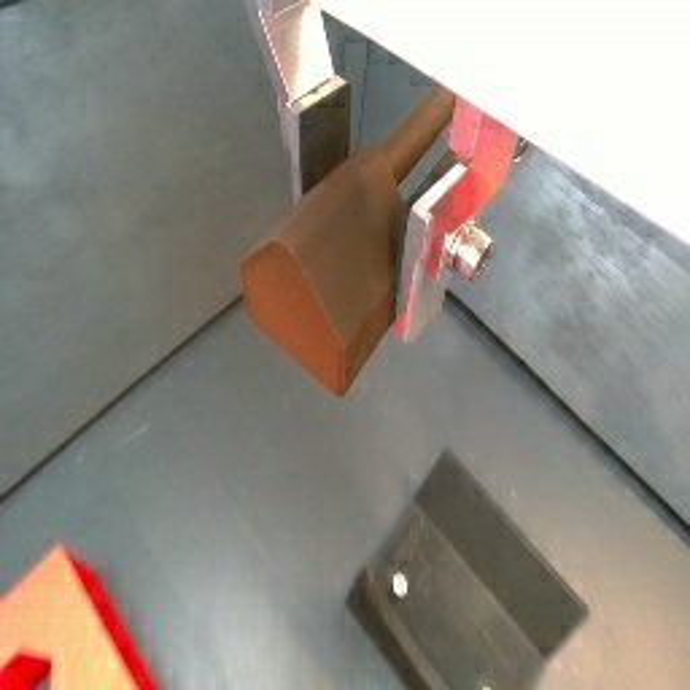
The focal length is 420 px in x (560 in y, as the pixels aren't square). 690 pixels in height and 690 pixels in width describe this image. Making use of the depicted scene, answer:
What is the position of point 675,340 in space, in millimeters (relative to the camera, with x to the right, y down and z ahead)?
(272, -4, 336)

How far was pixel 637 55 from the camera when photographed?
58mm

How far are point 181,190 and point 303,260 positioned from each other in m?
0.280

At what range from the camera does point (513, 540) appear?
292 millimetres

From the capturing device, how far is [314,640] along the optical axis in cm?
28.6

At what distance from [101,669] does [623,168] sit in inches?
11.07

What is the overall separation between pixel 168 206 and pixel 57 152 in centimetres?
7.9

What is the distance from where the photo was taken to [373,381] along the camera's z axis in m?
0.375

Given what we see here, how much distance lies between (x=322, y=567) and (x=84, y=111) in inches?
11.99

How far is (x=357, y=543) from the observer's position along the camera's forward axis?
315 mm

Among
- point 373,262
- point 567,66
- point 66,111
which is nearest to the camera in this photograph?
point 567,66

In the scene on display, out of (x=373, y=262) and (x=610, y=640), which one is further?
(x=610, y=640)

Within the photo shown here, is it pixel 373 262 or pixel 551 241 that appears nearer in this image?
pixel 373 262

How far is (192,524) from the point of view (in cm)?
31.1

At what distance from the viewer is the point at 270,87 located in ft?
1.269

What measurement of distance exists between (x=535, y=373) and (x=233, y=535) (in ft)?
0.942

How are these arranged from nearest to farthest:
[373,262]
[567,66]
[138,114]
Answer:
[567,66], [373,262], [138,114]

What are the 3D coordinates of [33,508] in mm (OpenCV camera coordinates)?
(-221, 88, 305)

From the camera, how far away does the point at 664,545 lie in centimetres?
33.5

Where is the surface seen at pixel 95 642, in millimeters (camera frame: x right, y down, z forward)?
(-134, 123, 231)

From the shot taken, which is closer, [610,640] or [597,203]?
[610,640]

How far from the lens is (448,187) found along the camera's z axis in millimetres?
104

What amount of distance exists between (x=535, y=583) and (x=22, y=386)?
376 millimetres
